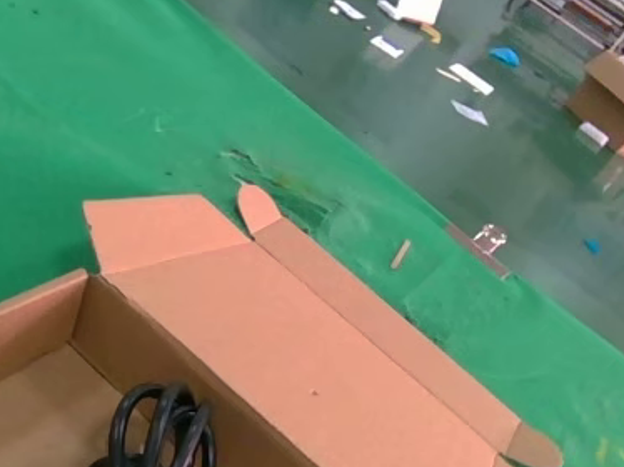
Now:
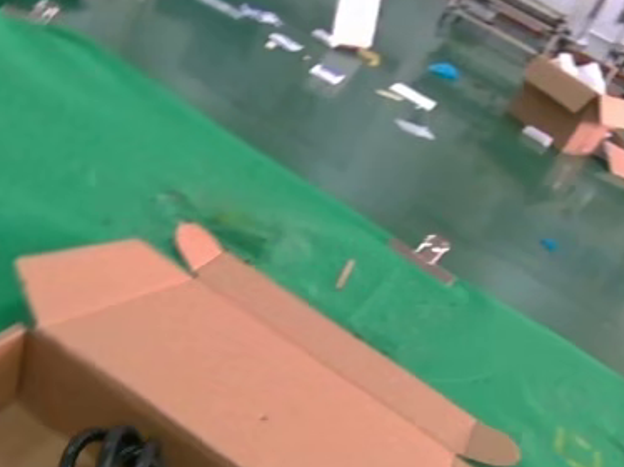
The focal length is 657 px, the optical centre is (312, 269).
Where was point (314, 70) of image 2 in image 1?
[374, 41]
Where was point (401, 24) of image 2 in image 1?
[467, 3]
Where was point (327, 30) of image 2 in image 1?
[392, 2]
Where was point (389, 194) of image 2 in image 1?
[435, 176]
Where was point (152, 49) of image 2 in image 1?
[214, 1]
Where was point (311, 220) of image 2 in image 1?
[371, 196]
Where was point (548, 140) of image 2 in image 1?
[604, 140]
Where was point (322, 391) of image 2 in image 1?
[372, 372]
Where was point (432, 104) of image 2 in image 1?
[490, 89]
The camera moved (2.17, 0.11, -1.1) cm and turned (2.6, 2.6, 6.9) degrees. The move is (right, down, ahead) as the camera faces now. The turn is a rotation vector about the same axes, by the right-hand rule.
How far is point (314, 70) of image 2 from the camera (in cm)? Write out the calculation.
In image 1: (374, 41)
Lens distortion: small
Without the rotation = (374, 41) rotated by (-2.6, -2.6, -6.9) degrees = (318, 70)
Disparity in x = 318 - 314 = 4 px, too small to triangulate
Depth ≈ 373.0 cm
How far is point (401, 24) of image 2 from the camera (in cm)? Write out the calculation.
In image 1: (467, 3)
Lens distortion: small
Without the rotation = (467, 3) rotated by (-2.6, -2.6, -6.9) degrees = (403, 25)
Disparity in x = 403 - 401 = 2 px, too small to triangulate
Depth ≈ 533.0 cm
